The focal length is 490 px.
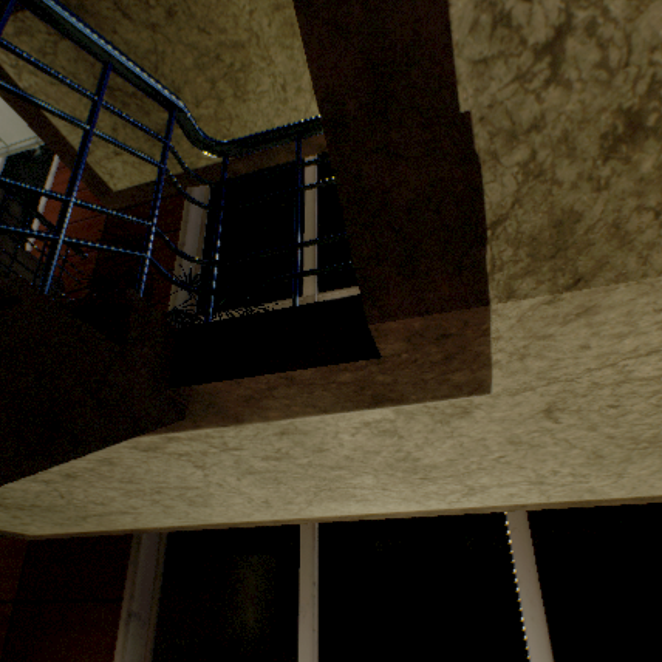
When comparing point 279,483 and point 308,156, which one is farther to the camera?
point 308,156

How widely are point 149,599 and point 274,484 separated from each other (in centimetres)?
197

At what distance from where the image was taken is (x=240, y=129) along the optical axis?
478 centimetres

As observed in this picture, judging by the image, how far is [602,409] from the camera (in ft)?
4.96

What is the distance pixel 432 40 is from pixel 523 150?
0.76 feet

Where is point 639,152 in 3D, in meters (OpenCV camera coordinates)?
(0.51, -0.29, 0.87)

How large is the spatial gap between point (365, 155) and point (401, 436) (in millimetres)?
1061

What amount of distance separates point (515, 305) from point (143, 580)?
350 cm

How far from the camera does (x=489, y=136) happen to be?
889 mm

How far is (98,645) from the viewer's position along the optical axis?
3211 millimetres

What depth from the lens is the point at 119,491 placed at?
237cm

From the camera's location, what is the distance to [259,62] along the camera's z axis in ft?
14.0

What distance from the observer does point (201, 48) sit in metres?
4.16

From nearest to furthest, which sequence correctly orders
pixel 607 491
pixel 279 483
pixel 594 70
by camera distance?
pixel 594 70
pixel 279 483
pixel 607 491

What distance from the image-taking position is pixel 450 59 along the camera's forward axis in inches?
33.4

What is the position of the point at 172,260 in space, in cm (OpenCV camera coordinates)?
(-155, -66, 491)

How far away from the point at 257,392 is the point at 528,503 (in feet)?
6.74

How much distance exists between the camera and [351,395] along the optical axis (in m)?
1.40

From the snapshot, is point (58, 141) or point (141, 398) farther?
point (58, 141)

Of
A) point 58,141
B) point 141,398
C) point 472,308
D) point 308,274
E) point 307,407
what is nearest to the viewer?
point 472,308

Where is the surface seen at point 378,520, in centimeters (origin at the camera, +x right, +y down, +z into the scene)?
(32, 131, 329)

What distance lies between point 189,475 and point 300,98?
3.59 metres

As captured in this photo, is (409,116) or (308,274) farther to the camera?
(308,274)
